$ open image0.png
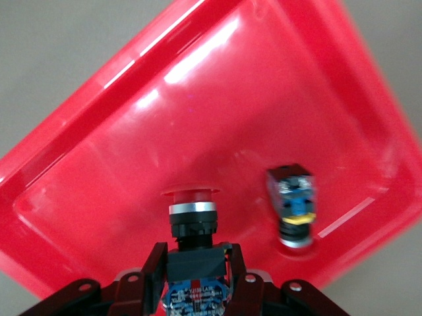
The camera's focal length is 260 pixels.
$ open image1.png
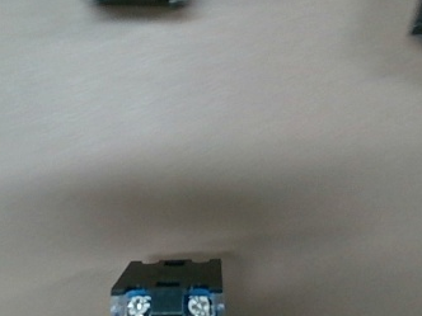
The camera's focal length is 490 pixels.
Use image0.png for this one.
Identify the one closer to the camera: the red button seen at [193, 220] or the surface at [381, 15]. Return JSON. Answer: {"value": "red button seen at [193, 220]"}
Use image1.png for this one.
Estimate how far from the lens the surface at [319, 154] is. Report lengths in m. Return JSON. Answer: {"value_m": 0.178}
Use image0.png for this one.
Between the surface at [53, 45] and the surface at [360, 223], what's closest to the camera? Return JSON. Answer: {"value": "surface at [53, 45]"}
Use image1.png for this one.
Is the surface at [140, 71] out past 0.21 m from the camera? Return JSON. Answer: {"value": false}
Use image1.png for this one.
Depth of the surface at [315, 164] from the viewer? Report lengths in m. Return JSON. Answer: {"value_m": 0.178}
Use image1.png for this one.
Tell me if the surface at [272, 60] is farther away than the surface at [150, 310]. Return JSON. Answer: {"value": true}
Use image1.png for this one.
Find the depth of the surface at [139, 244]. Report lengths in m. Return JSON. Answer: {"value_m": 0.172}
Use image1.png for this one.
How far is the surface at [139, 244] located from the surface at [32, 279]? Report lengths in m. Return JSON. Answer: {"value_m": 0.039}
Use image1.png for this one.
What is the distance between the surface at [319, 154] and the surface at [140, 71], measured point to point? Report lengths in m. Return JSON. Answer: {"value_m": 0.070}
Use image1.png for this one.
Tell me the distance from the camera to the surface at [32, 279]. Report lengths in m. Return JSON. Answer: {"value_m": 0.168}
